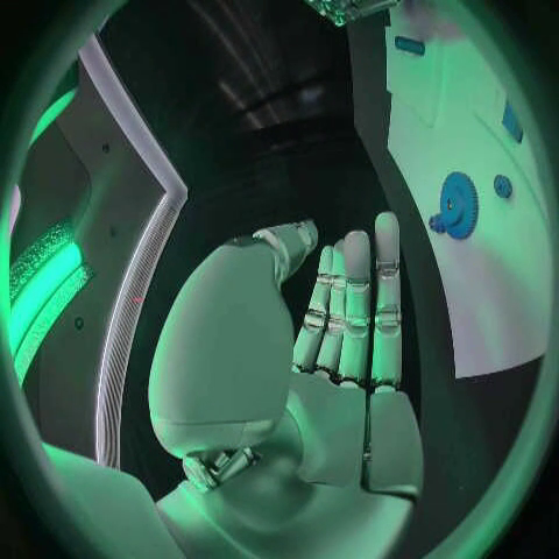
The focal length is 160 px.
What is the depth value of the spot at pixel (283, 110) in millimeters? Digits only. 685
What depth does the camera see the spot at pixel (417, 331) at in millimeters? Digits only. 251
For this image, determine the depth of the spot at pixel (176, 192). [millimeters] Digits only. 1055
